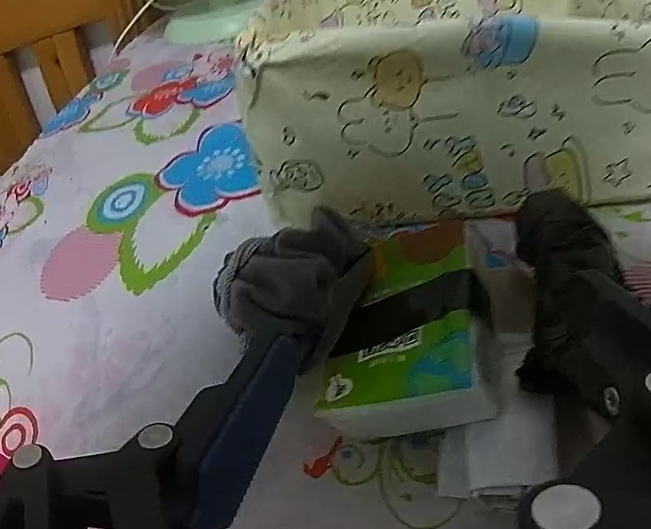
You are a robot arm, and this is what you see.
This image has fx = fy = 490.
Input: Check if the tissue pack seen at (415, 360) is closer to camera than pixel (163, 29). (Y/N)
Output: Y.
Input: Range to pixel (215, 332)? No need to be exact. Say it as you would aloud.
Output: Twenty centimetres.
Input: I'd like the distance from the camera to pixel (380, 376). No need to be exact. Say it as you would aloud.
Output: Fifteen centimetres.
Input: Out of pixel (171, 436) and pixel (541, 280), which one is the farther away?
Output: Pixel (541, 280).
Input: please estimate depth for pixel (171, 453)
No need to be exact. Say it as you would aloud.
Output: Eight centimetres.
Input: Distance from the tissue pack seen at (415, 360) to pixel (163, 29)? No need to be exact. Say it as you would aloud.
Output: Fifty-eight centimetres.
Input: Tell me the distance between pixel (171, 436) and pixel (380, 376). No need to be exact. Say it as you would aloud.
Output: Eight centimetres.
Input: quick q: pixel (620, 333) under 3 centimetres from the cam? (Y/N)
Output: N.
